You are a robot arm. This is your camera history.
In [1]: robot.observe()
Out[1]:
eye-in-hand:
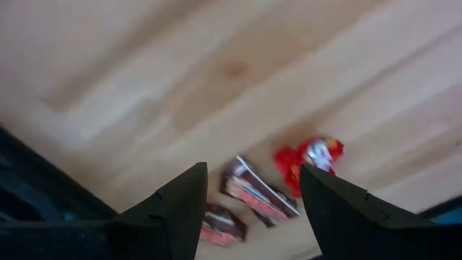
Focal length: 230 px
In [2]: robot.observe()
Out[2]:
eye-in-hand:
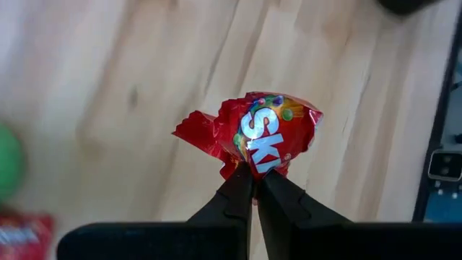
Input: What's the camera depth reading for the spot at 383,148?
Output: 35.9cm
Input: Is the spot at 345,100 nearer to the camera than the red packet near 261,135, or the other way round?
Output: the red packet near 261,135
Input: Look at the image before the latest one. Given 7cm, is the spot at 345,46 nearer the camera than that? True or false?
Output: false
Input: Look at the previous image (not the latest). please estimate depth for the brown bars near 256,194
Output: 21.1cm
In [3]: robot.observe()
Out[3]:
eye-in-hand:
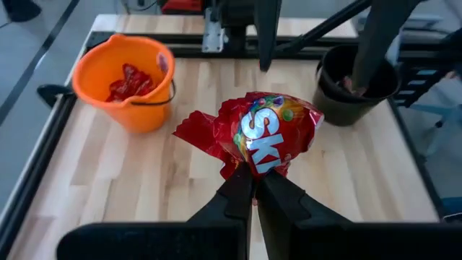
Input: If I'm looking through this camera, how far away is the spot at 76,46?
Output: 190.2cm
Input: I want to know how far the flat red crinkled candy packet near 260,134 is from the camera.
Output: 9.4cm
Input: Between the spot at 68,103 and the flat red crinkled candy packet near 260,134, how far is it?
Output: 55.5cm
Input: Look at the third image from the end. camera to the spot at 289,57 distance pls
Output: 17.3cm
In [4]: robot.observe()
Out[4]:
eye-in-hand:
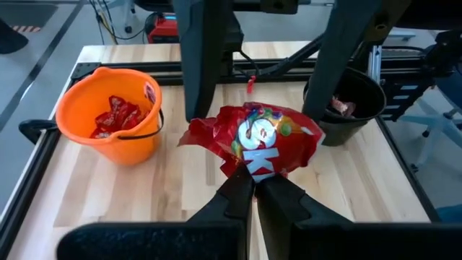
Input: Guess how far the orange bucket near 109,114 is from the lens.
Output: 45.5cm
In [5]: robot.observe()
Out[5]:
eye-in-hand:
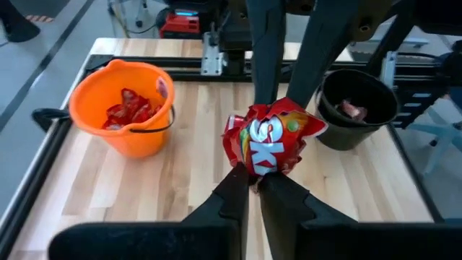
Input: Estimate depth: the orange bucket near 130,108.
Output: 47.8cm
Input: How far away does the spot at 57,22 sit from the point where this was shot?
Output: 227.3cm
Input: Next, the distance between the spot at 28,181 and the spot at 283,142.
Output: 51.1cm
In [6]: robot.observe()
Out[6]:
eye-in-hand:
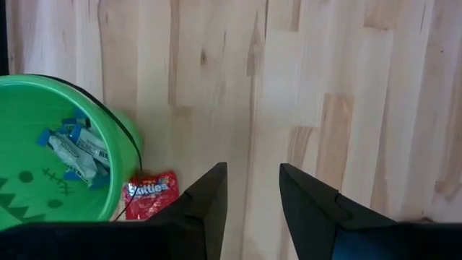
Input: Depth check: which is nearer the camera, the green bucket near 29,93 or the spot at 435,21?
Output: the green bucket near 29,93
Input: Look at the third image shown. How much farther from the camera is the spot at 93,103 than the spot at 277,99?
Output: 25.7cm
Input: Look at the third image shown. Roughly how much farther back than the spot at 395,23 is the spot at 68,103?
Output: 39.9cm
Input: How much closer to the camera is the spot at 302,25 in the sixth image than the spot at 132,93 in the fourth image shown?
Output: 15.3cm
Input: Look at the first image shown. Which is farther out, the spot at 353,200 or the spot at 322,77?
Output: the spot at 322,77
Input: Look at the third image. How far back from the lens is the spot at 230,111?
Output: 10.7cm
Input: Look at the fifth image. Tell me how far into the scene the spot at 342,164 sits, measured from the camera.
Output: 48.6cm
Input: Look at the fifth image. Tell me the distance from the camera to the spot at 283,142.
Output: 9.1cm
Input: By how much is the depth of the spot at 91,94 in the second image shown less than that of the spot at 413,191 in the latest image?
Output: 5.4cm
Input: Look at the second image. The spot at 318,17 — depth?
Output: 35.3cm
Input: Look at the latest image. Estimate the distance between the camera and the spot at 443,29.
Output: 31.4cm
